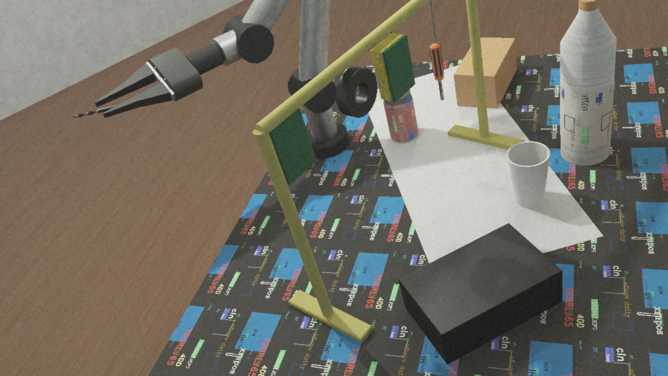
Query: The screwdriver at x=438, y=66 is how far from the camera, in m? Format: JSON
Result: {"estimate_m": 1.04}
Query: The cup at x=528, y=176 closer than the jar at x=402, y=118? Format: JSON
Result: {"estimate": true}
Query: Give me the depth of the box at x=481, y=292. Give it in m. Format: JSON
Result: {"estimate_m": 0.88}
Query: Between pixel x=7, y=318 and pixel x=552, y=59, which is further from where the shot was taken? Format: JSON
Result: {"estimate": "pixel x=7, y=318"}
